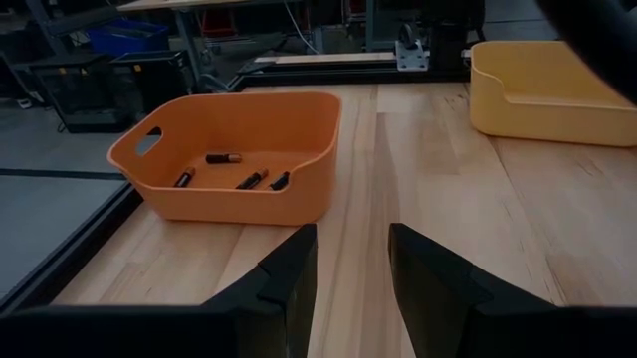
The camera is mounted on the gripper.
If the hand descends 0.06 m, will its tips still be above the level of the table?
Yes.

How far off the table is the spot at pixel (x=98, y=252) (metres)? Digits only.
0.000

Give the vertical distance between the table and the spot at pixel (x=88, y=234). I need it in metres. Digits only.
0.018

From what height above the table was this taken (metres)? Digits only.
0.214

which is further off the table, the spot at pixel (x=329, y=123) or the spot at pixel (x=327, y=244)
spot at pixel (x=329, y=123)

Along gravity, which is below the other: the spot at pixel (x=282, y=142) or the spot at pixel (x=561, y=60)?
spot at pixel (x=282, y=142)

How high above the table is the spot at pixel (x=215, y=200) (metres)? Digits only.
0.033

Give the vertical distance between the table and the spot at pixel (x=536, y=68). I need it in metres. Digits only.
0.044

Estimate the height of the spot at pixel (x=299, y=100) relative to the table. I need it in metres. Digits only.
0.073

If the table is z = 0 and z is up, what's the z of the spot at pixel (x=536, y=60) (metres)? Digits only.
0.053

